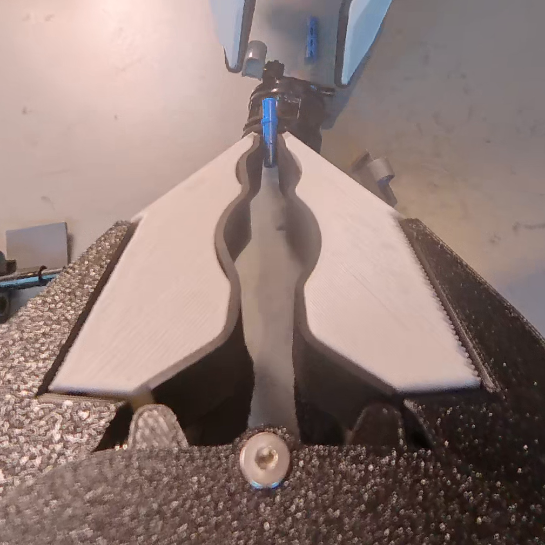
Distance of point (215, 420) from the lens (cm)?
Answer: 15.7
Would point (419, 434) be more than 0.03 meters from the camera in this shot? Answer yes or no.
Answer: Yes.
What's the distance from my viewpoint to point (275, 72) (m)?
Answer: 0.152
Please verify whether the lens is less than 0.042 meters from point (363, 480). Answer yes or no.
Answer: No.
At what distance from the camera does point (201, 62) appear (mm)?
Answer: 186
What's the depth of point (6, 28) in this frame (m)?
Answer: 0.198
